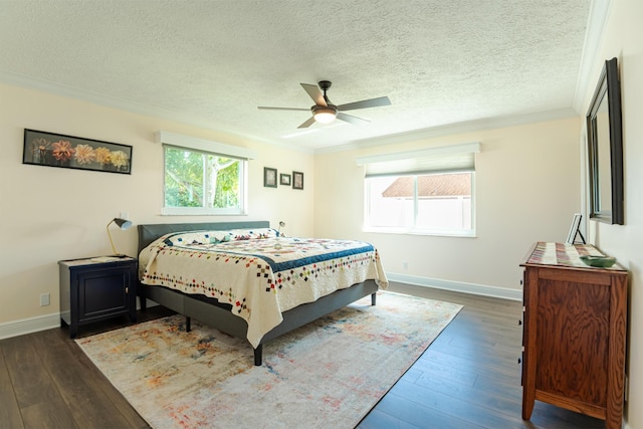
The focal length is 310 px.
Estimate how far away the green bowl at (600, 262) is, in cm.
161.8
